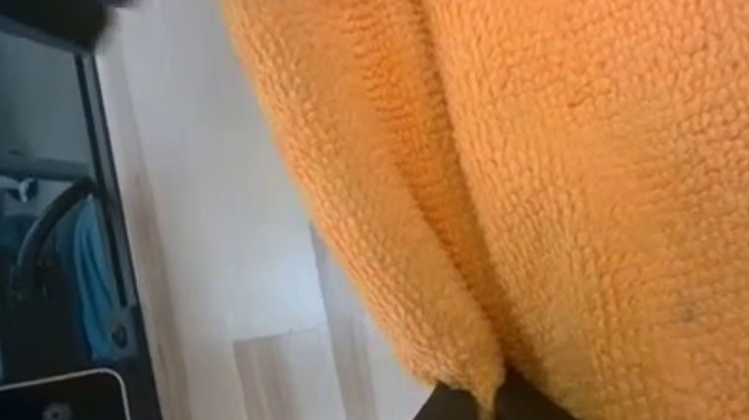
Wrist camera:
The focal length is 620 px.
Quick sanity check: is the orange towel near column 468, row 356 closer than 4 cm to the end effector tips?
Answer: yes
